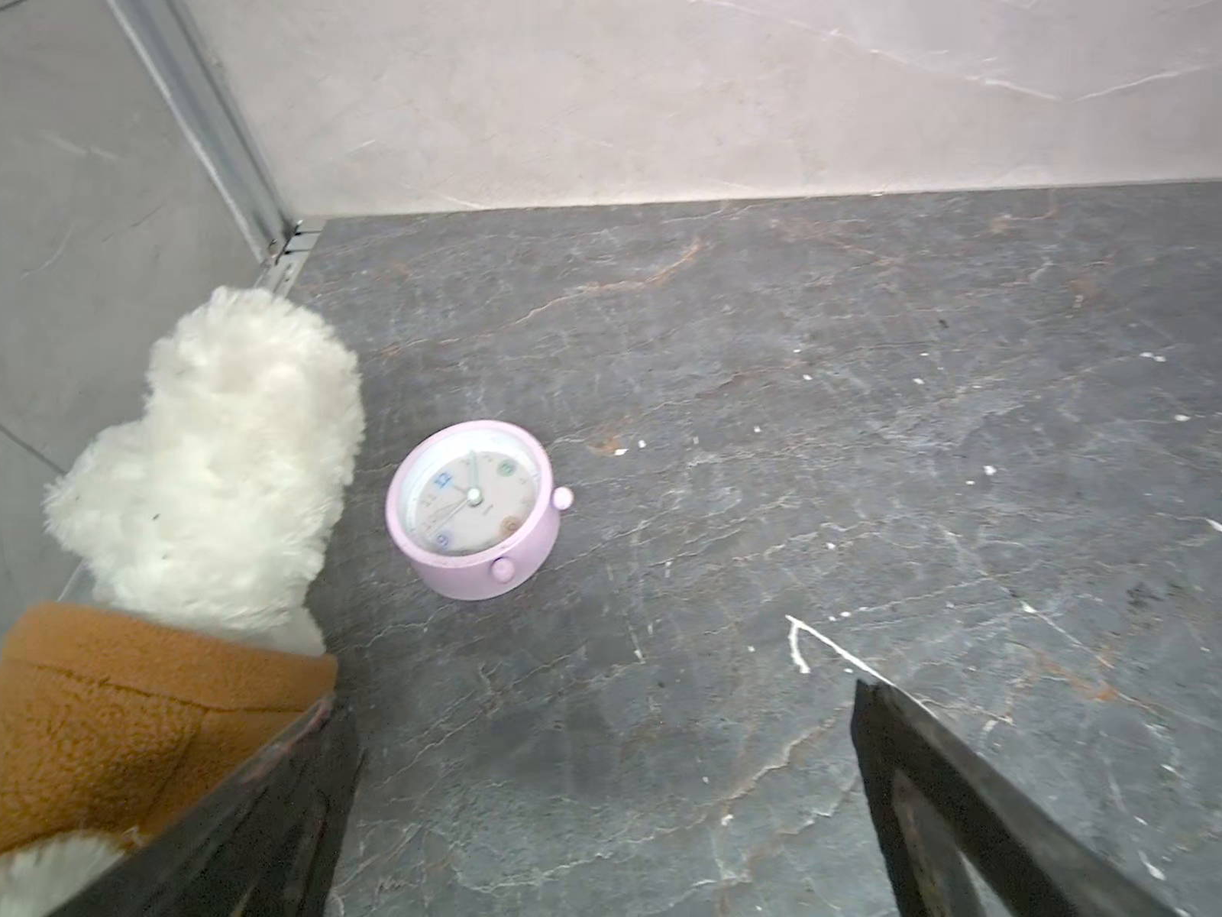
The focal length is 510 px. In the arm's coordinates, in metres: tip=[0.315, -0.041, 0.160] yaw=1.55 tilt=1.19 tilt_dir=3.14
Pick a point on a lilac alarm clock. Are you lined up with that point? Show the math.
Lilac alarm clock: pixel (471, 509)
Spot straight below the gripper: (625, 832)
Gap right in the image: about -0.076 m
Gap up in the image: about 0.126 m
Image right, in the arm's axes = (cos(yaw), sin(yaw)) = (cos(1.55), sin(1.55)) = (0.021, 1.000)
Image up, in the arm's axes = (-sin(yaw), cos(yaw)) = (-1.000, 0.021)
Move = gap right * image right + gap up * image up = -0.076 * (0.021, 1.000) + 0.126 * (-1.000, 0.021) = (-0.128, -0.073) m
Goal = tip + move = (0.315, -0.041) + (-0.128, -0.073) = (0.187, -0.114) m
Length of the move = sqrt((-0.128)^2 + (-0.073)^2) = 0.147 m
Lined up (within 0.02 m)? 0.147 >= 0.02, so no
